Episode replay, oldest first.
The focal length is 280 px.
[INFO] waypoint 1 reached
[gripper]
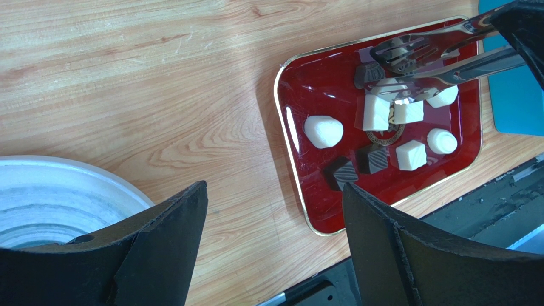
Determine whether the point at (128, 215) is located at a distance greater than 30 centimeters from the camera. no
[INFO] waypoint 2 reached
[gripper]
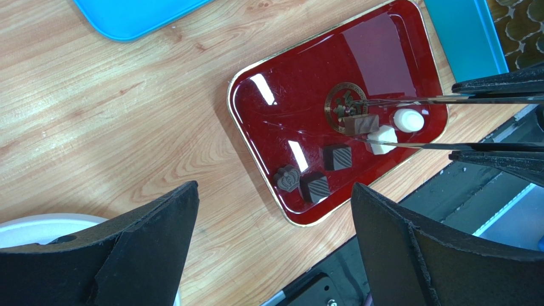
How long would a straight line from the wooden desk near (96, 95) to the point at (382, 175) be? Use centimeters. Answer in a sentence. Between the wooden desk near (96, 95) and the point at (382, 175), the distance is 28.7 centimeters.
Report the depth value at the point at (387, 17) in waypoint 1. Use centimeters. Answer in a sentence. Looking through the camera, the point at (387, 17) in waypoint 1 is about 26.9 centimeters away.
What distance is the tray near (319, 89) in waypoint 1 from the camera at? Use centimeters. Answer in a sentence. The z-distance from the camera to the tray near (319, 89) in waypoint 1 is 25.2 centimeters.
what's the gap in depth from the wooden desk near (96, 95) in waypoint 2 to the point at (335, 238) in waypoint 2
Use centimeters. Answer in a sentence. Behind the wooden desk near (96, 95) in waypoint 2, at a greater camera distance, sits the point at (335, 238) in waypoint 2, by 9.9 centimeters.
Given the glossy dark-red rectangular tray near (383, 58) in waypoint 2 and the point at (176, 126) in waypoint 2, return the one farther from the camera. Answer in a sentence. Checking the glossy dark-red rectangular tray near (383, 58) in waypoint 2 against the point at (176, 126) in waypoint 2, the farther from the camera turns out to be the glossy dark-red rectangular tray near (383, 58) in waypoint 2.
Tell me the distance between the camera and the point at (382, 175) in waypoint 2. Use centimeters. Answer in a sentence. The camera sees the point at (382, 175) in waypoint 2 at a depth of 30.7 centimeters.
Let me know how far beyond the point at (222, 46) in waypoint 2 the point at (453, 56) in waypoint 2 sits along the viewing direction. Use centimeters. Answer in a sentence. The offset in depth of the point at (453, 56) in waypoint 2 relative to the point at (222, 46) in waypoint 2 is 8.7 centimeters.
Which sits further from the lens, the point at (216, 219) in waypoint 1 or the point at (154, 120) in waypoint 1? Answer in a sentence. Comparing the point at (216, 219) in waypoint 1 and the point at (154, 120) in waypoint 1, the more distant object is the point at (216, 219) in waypoint 1.
